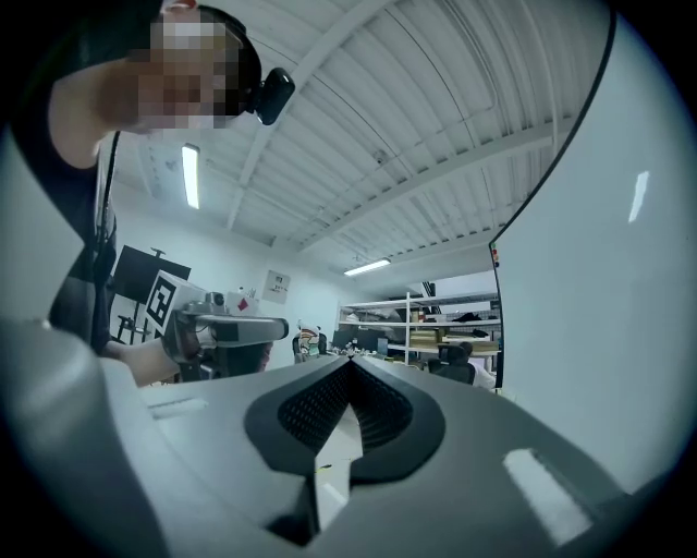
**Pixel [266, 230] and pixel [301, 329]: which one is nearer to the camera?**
pixel [301, 329]

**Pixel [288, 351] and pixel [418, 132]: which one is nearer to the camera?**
pixel [418, 132]

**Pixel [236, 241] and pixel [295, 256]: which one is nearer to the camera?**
pixel [236, 241]

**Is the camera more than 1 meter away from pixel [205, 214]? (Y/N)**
Y

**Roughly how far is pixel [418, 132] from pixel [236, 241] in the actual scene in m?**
3.22

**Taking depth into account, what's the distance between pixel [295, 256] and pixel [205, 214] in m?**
1.97

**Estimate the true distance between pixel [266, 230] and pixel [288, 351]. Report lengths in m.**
2.39

